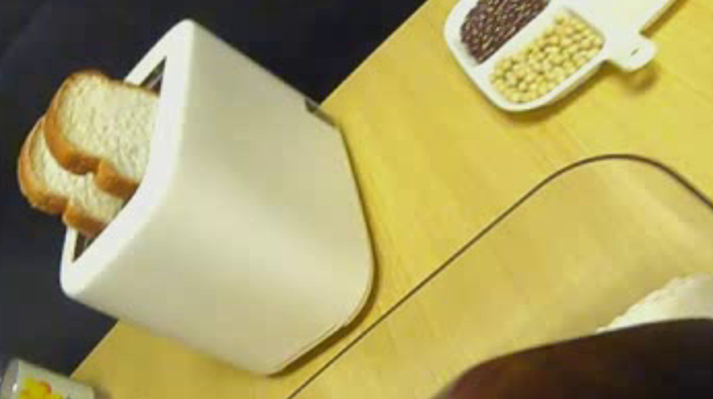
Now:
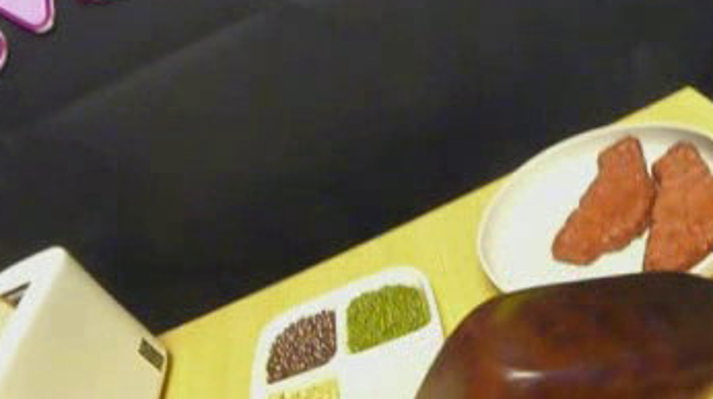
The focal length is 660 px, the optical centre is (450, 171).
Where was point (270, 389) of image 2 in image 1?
[488, 64]
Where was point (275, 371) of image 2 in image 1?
[481, 49]
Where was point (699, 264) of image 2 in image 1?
out of view
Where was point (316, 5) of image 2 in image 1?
out of view
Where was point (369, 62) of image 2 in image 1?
out of view
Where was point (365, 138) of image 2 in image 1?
out of view
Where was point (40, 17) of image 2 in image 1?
out of view
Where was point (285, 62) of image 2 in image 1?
out of view
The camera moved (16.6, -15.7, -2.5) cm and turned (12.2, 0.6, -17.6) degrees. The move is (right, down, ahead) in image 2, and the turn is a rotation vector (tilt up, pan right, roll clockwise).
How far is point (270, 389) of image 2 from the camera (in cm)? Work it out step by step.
In image 1: (488, 64)
Lens distortion: too large to triangulate
Depth by eye ≈ 45.4 cm
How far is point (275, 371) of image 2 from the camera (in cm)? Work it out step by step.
In image 1: (481, 49)
Lens distortion: too large to triangulate
Depth by eye ≈ 47.0 cm
